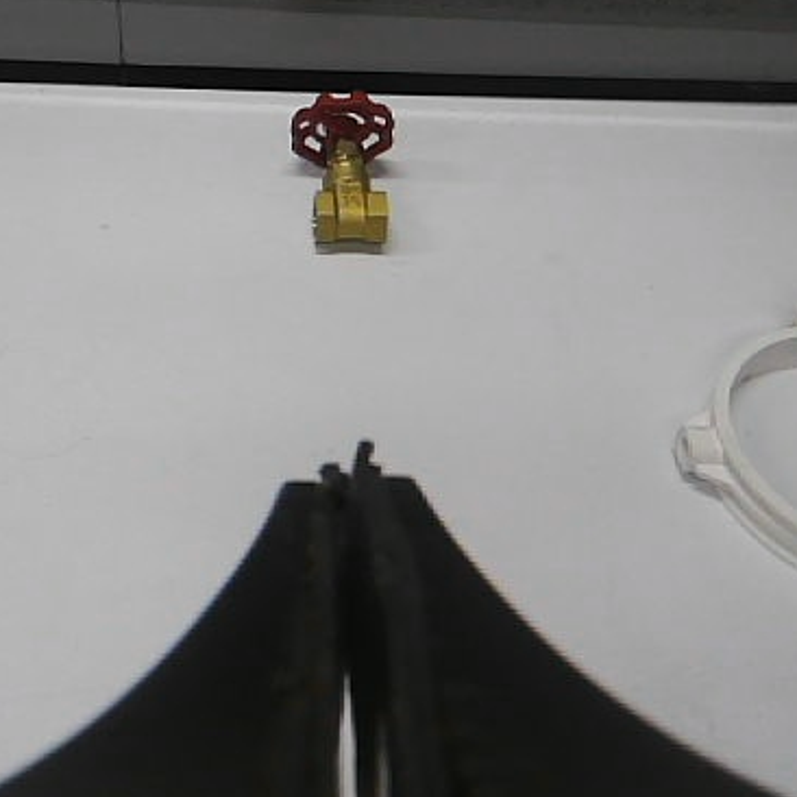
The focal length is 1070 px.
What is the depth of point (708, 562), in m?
0.40
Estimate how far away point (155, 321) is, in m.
0.46
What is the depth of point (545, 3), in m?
0.57
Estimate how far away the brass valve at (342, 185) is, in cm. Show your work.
Physical size ≈ 7.5 cm
Edge pixels: (342, 96), (342, 247)
Size in the image = 247 - 96 = 151 px
Distance from the camera = focal length · physical size / size in the image = 1070 · 7.5 / 151 = 53.1 cm
